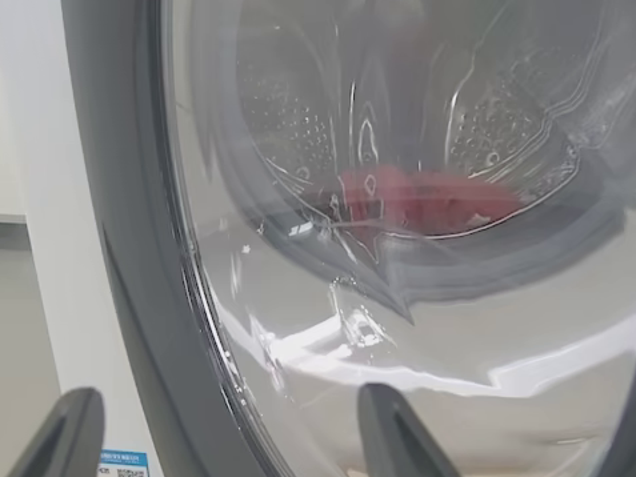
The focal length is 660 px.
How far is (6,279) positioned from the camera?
39.40 inches

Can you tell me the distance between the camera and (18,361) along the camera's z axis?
81.7 cm

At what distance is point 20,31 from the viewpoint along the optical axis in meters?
0.371

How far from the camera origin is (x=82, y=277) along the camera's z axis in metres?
0.447

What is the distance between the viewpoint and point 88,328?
465 mm

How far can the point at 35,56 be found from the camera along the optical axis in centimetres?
37.8

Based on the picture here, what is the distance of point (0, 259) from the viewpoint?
1.055 meters
